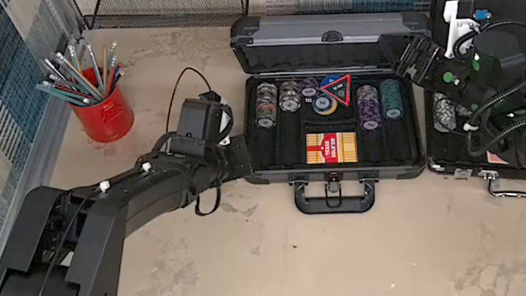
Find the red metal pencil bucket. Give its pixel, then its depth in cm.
(110, 119), 97.9 cm
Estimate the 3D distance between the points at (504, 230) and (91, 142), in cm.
76.5
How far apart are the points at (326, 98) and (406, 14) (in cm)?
27.9
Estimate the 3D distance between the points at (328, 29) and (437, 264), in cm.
41.8
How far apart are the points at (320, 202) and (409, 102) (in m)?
0.26
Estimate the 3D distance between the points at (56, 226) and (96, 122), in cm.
48.8
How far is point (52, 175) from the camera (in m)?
1.00
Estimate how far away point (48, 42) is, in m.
1.17
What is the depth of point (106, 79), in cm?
98.0
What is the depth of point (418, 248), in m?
0.90
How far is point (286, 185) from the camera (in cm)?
94.1
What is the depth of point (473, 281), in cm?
86.6
